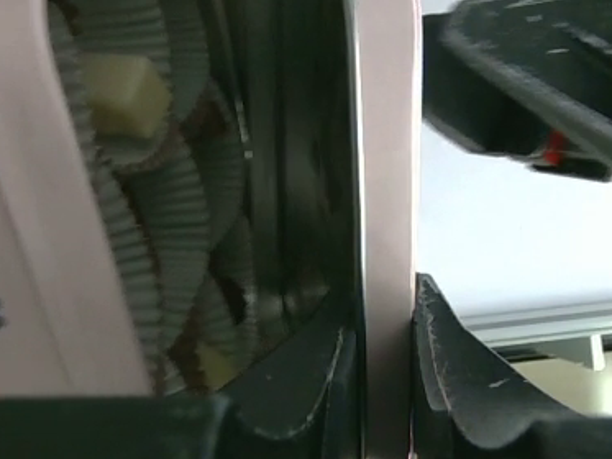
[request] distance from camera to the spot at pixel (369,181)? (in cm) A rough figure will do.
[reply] Its depth is about 11 centimetres.
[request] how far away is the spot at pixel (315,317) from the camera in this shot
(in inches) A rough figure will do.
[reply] I'd estimate 4 inches.
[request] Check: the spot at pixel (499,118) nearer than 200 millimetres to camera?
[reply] No
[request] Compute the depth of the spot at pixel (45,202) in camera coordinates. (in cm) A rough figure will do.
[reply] Around 10 centimetres.
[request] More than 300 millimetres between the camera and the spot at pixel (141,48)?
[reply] No
